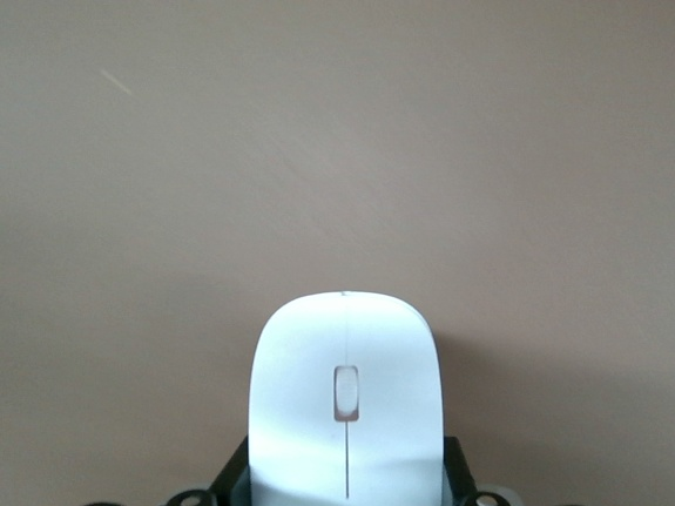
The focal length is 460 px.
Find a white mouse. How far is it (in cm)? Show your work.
Pixel: (345, 419)
Endpoints: (249, 427), (441, 427)
Size in pixels = 441 - 249 = 192 px
Real size ≈ 6.0 cm
Depth = focal length * real size / size in pixels = 460 * 6.0 / 192 = 14.4 cm
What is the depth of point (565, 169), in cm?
23.8
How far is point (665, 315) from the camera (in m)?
0.240
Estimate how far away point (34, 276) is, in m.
0.248
